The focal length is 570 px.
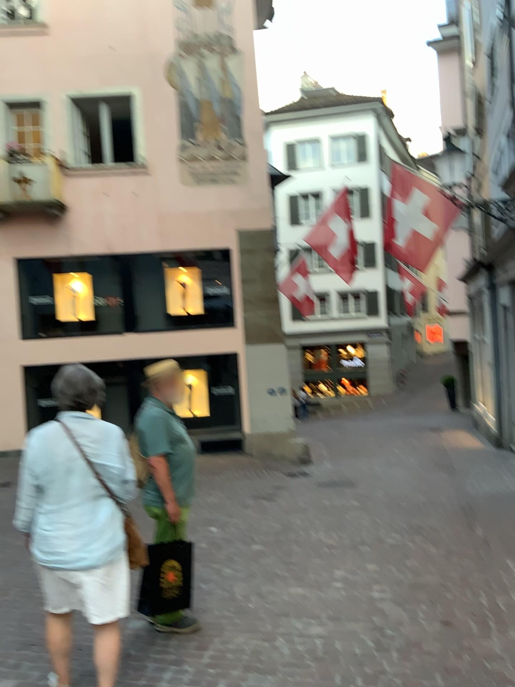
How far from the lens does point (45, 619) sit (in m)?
2.81

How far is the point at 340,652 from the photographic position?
3.39 metres

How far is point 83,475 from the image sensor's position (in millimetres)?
2592

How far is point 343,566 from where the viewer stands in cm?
492

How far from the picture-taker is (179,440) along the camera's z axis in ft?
12.3

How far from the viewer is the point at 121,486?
2691 millimetres

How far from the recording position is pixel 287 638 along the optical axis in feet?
11.7

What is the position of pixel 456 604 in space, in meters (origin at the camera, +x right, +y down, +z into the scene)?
(1.43, 1.92, 4.11)

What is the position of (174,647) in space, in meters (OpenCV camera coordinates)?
(-0.50, 1.89, 3.48)

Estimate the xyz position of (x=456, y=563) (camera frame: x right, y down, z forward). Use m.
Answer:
(1.71, 1.95, 4.89)

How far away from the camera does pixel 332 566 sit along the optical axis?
16.1ft

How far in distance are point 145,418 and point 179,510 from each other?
63 centimetres

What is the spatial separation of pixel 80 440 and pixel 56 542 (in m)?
0.46

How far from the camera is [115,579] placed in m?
2.66
